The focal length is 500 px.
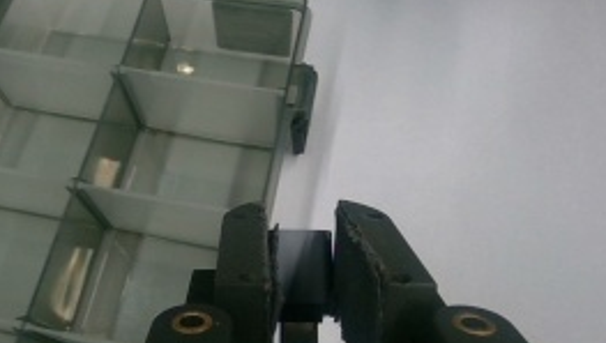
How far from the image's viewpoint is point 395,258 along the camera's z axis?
80mm

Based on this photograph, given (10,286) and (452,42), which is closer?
(10,286)

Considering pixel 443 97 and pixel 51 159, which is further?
pixel 443 97

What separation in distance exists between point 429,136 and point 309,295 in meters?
0.157

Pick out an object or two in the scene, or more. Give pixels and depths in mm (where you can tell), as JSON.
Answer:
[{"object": "box", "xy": [58, 201]}, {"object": "small black block", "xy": [303, 272], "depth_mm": 90}]

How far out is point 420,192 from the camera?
0.218m

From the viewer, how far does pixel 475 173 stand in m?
0.223

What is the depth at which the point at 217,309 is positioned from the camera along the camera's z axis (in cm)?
7.0

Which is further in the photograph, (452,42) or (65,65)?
(452,42)

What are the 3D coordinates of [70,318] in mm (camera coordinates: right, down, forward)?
(-86, 54, 174)

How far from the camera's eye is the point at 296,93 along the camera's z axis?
19.2 cm

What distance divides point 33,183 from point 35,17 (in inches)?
4.13

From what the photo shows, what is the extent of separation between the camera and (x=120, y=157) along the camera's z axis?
7.91 inches

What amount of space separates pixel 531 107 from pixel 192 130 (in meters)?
0.154

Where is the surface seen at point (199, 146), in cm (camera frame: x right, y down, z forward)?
(-4.6, -1.1, 21.9)

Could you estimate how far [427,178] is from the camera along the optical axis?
221mm

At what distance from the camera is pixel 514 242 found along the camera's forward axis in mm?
210

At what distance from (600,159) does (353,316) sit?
19.2 cm
